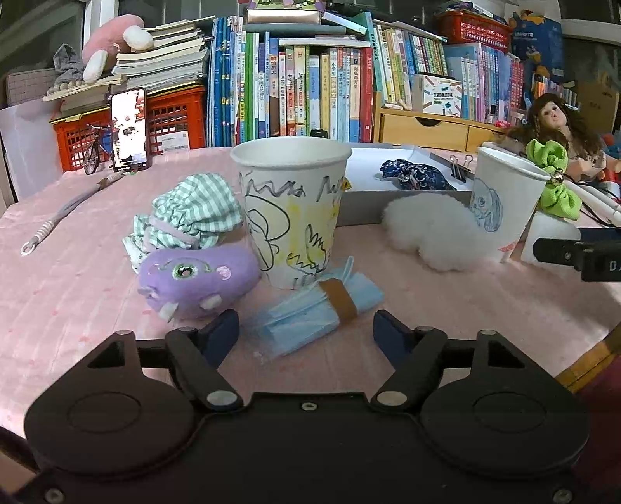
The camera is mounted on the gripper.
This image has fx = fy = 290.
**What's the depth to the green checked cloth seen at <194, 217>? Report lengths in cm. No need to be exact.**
The camera is 19 cm from the green checked cloth seen at <194, 217>.

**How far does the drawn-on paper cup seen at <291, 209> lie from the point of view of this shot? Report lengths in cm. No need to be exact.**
Maybe 16 cm.

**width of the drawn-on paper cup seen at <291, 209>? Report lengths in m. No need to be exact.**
That'd be about 0.06 m.

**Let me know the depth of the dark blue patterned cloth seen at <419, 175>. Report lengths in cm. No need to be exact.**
The camera is 32 cm from the dark blue patterned cloth seen at <419, 175>.

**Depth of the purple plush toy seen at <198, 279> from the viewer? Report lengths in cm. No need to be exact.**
Depth: 15 cm.

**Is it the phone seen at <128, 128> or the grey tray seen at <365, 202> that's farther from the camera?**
I think the phone.

